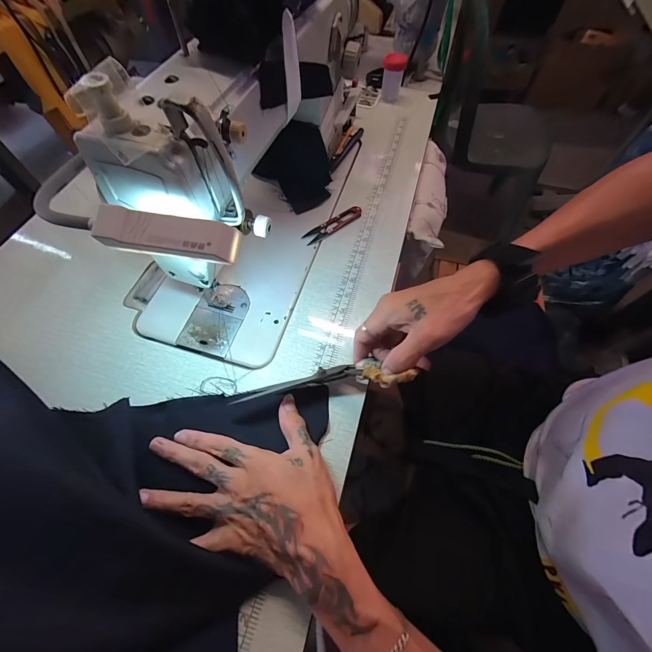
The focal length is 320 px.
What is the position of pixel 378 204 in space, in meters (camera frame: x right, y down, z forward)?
(0.084, -0.194, 0.503)

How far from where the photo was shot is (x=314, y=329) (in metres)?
0.39

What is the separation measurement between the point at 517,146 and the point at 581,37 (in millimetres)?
1357

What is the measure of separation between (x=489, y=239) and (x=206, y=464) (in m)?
1.56

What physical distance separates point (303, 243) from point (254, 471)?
0.31 metres

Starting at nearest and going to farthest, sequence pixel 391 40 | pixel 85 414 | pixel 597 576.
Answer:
pixel 597 576
pixel 85 414
pixel 391 40

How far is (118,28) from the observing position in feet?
3.60

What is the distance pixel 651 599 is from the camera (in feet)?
0.68

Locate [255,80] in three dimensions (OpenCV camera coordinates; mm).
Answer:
(-60, -209, 270)

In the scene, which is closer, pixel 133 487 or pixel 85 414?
pixel 133 487

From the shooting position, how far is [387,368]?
28.9cm

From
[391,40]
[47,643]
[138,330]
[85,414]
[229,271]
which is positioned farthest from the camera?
[391,40]

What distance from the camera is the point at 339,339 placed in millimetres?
382

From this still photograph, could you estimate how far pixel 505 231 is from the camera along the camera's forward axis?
1.47 meters

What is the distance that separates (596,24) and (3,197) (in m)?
3.44

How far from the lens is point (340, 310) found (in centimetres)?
40.2

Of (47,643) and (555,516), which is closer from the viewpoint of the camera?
(47,643)

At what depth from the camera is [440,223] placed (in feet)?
1.76

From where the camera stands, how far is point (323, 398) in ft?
1.13

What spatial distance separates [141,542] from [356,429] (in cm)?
20.3

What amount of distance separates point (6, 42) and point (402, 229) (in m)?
1.20

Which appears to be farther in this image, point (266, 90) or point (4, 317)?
point (4, 317)

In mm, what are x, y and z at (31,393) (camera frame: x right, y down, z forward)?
(-313, 72, 336)
